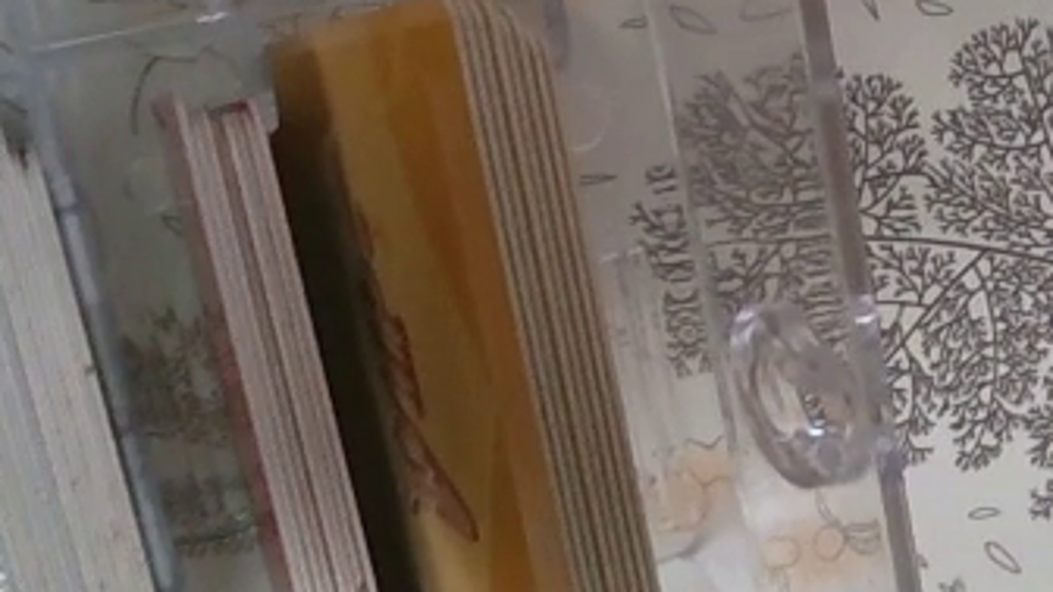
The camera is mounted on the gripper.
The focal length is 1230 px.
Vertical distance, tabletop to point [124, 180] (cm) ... 0.0
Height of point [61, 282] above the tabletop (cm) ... 5.6
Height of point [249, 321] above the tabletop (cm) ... 7.8
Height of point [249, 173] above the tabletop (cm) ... 7.7
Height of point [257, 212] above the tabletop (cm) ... 7.7
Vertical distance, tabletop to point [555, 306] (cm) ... 9.7
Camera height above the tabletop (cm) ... 19.4
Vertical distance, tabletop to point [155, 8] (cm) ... 0.0
